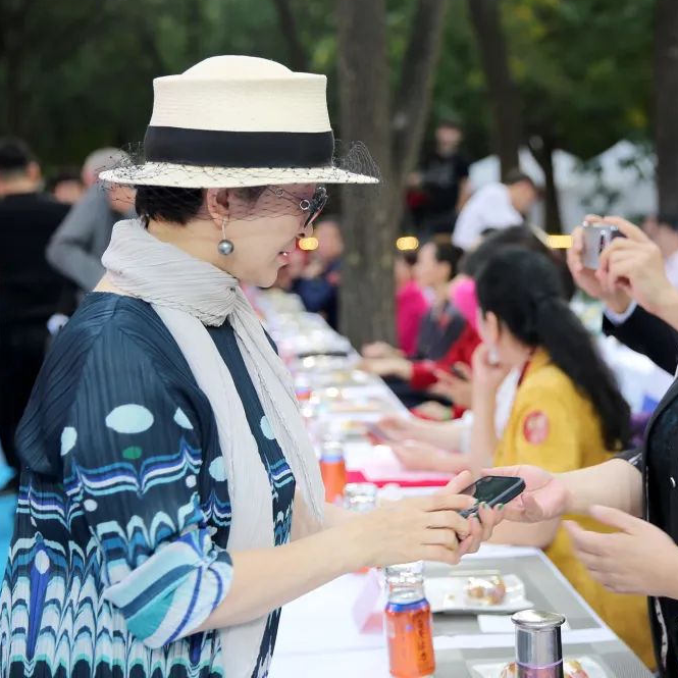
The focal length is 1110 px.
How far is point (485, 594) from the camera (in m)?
2.295
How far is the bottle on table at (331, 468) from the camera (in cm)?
287.9
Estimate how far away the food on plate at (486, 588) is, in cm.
228.7
